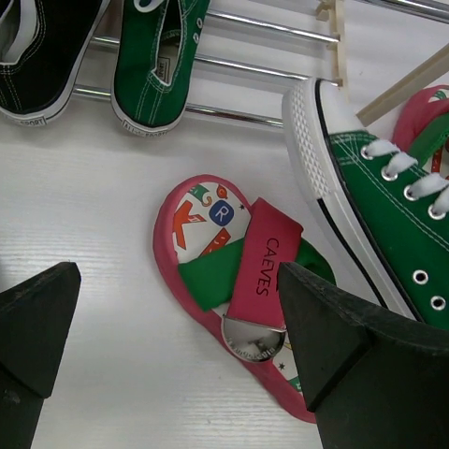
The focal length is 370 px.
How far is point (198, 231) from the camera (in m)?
0.33
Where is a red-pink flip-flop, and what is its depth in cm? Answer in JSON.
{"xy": [235, 272], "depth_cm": 30.0}
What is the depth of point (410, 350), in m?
0.06
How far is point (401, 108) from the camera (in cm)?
44.9
